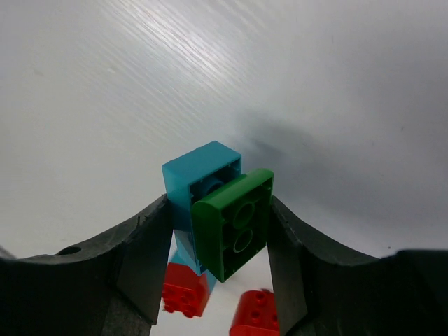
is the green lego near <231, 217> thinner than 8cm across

yes

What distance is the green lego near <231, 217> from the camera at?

About 4.3in.

